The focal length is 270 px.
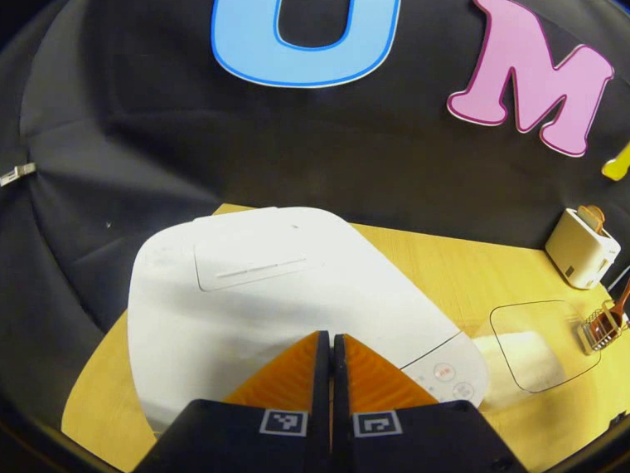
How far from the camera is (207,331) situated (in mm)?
164

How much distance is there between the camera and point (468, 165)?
0.441 m

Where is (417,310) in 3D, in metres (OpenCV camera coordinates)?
(0.078, 0.066, 0.186)

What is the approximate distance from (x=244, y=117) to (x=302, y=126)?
0.351ft

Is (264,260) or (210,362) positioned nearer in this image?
(210,362)

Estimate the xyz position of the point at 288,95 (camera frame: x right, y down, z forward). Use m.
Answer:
(-0.047, -0.258, 0.376)

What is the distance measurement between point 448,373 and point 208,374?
0.491ft

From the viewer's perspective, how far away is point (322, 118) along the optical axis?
40.7 centimetres

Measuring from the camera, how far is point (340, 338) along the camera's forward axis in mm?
140

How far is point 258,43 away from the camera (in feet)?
0.983

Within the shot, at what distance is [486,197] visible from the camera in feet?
1.629

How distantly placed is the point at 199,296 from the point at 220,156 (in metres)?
0.405

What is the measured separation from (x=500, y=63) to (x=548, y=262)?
649 mm

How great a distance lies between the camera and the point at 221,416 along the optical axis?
0.063m

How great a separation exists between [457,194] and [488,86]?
0.272 m

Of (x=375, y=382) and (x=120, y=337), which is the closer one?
(x=375, y=382)

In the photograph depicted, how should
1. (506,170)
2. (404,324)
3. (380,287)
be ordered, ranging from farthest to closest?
1. (506,170)
2. (380,287)
3. (404,324)

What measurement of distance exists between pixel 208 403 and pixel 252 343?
0.304 feet

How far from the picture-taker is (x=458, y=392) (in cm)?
11.7

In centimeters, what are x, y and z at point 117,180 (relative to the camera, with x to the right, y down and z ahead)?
(-48.7, -14.6, 50.5)

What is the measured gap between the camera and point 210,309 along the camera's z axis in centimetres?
18.1

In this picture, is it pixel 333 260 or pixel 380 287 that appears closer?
pixel 380 287

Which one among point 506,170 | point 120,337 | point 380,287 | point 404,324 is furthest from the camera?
point 506,170
